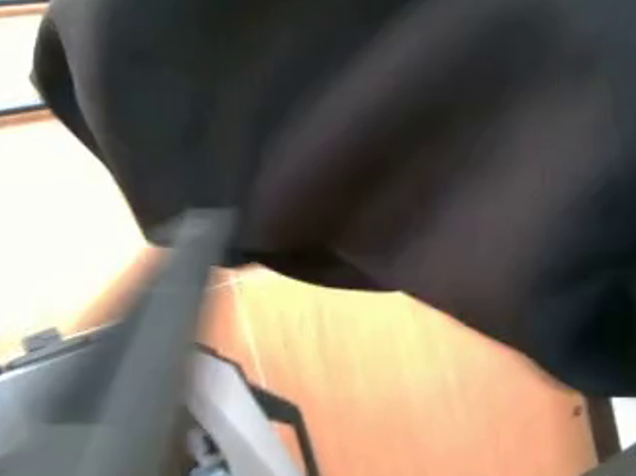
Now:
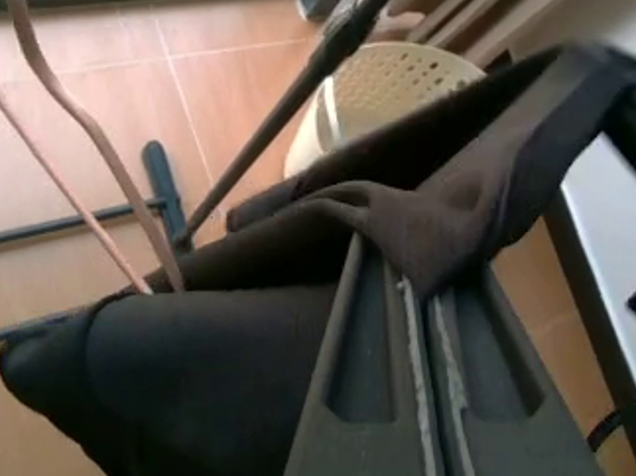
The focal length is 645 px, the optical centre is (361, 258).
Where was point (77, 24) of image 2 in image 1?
out of view
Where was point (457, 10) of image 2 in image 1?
out of view
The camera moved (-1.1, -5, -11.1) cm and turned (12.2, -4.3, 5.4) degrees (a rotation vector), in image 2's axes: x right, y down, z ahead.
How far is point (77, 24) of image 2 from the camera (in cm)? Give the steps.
Same point in image 1: out of view, so can't triangulate
Depth by eye ≈ 124.2 cm
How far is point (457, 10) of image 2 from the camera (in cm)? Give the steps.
Same point in image 1: out of view, so can't triangulate
Depth by eye ≈ 145.7 cm
